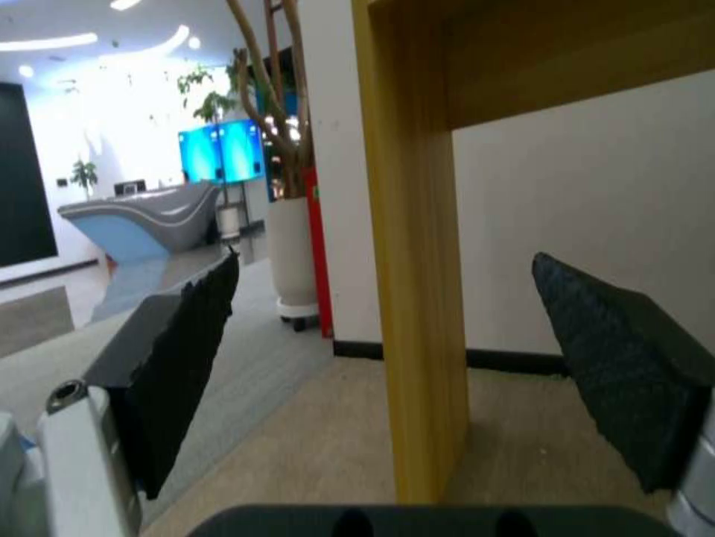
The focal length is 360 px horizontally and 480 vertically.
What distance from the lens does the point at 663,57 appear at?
630mm

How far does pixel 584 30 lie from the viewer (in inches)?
26.72

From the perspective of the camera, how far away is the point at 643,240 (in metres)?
0.87

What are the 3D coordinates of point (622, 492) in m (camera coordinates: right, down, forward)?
(0.459, 0.294, 0.627)

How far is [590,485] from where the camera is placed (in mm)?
642

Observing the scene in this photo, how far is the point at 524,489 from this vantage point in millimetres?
653

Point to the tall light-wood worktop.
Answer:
[417, 298]

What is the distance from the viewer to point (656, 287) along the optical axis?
34.02 inches

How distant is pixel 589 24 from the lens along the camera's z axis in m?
0.67

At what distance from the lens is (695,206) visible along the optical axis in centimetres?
80.9
